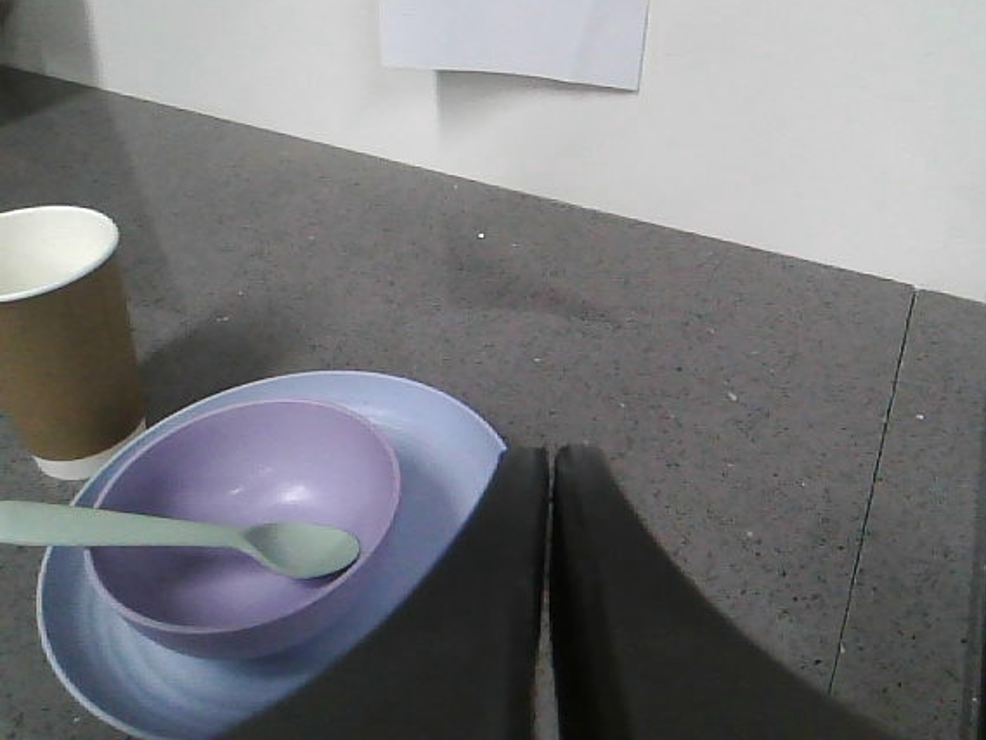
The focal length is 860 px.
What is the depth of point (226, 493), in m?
0.428
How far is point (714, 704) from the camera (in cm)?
6.3
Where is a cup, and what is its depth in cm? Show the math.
Pixel: (71, 389)
Edges: (72, 207), (72, 479)
Span in pixels = 479 - 207 = 272 px
Actual span ≈ 14.4 cm
Depth = focal length · actual span / span in pixels = 860 · 14.4 / 272 = 45.5 cm
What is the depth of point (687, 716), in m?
0.061
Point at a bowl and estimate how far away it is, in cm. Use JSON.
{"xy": [248, 463], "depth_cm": 43.3}
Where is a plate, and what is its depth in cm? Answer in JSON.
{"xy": [156, 692], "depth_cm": 35.4}
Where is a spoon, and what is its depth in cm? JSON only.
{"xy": [298, 550], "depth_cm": 40.2}
